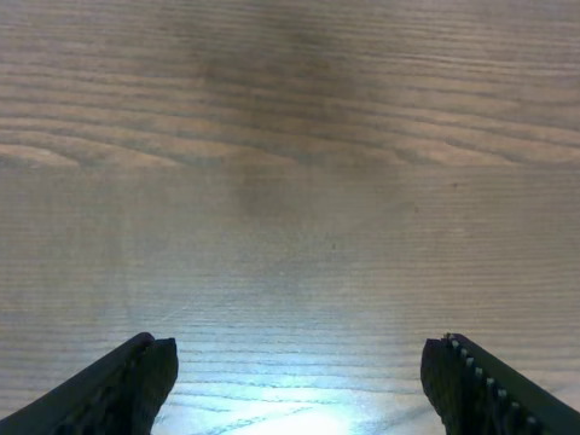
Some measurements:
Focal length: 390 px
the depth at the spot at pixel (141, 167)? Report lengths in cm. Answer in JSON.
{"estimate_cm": 29.6}
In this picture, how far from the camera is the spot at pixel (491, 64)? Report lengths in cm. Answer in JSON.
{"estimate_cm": 32.4}
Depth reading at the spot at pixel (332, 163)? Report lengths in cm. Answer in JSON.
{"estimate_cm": 30.6}
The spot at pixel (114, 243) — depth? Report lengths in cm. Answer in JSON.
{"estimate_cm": 28.9}
